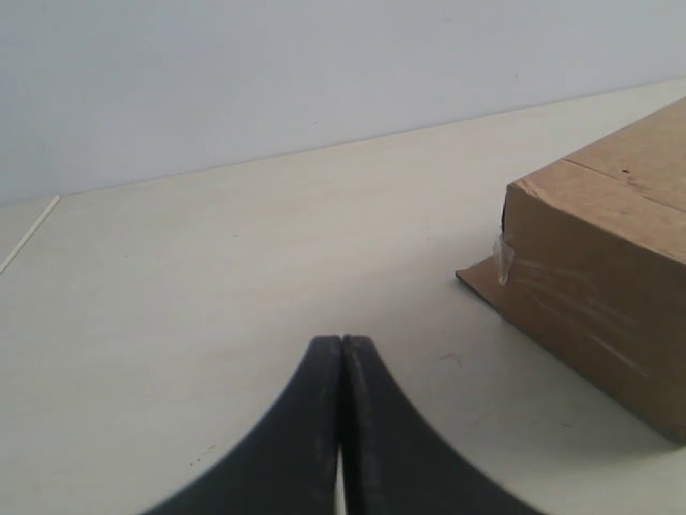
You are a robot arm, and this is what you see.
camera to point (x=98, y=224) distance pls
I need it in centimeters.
58.0 cm
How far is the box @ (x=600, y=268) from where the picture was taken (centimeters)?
27.0 cm
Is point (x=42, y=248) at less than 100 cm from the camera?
yes
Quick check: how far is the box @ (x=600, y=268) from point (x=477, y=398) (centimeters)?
10.3 cm
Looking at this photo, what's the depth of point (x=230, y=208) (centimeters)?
55.9 cm
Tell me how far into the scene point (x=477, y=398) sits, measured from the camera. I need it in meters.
0.311 m
